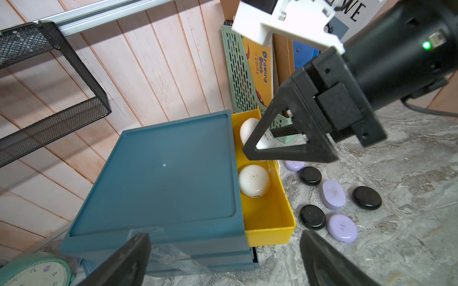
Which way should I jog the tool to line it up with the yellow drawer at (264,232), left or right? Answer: right
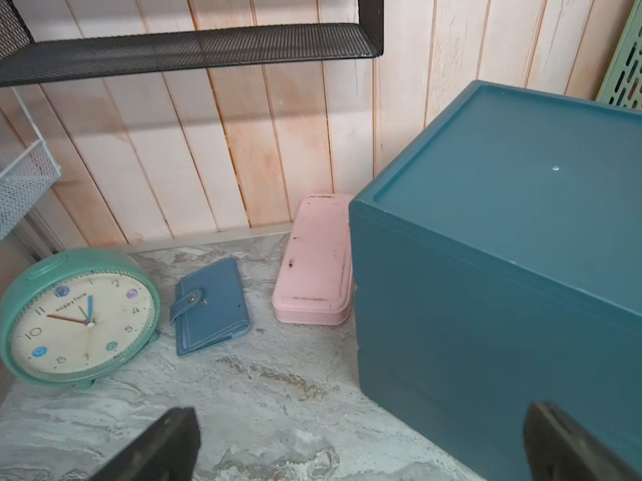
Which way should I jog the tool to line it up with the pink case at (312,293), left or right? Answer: left
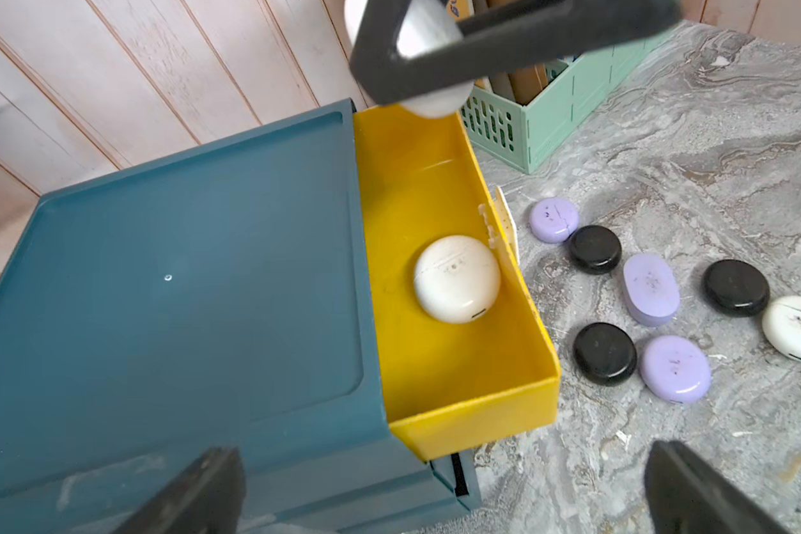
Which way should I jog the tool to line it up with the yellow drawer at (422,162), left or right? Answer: left
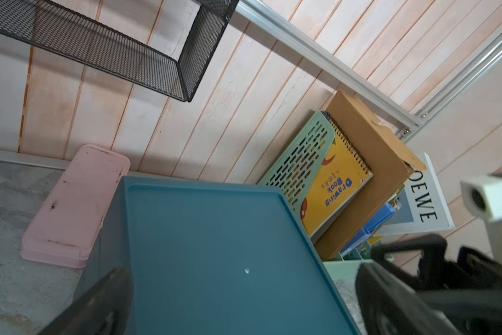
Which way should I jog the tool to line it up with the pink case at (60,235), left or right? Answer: left
